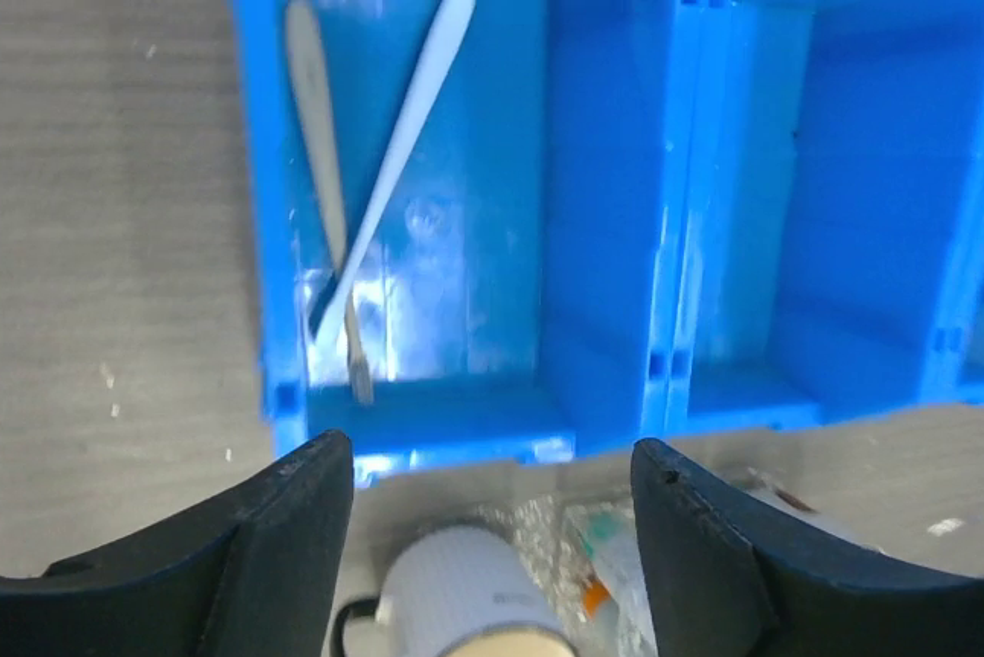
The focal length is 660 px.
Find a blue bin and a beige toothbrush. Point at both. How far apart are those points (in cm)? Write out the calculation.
Blue bin: pixel (517, 281), depth: about 35.0 cm
Beige toothbrush: pixel (305, 57), depth: about 27.9 cm
Offset across the image: about 12.6 cm
Depth offset = 35.0 - 27.9 = 7.1 cm
Straight-line distance = sqrt(offset across the image^2 + depth offset^2) = sqrt(12.6^2 + 7.1^2) = 14.5 cm
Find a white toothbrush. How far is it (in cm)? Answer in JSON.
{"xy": [404, 141], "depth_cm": 30.0}
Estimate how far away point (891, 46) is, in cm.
31.4
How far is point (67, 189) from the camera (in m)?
0.278
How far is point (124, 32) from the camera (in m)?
0.268
